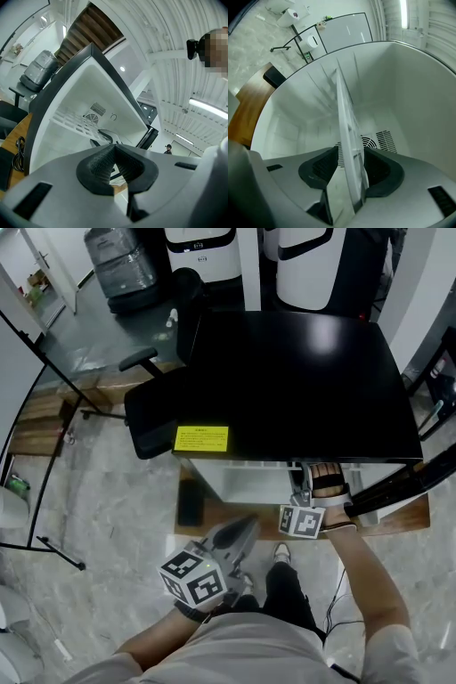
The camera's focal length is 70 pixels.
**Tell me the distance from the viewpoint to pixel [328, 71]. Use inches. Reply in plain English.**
The z-distance from the camera to pixel [328, 71] is 6.0 inches.

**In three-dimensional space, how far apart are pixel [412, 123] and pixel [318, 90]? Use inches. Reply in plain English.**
The segment joining pixel [412, 123] and pixel [318, 90] has a length of 10.8 inches.

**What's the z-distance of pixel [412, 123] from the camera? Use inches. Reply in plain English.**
Looking through the camera, pixel [412, 123] is about 4.6 inches away.

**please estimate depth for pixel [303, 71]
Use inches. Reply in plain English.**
From the viewpoint of this photo, pixel [303, 71] is 5.8 inches away.

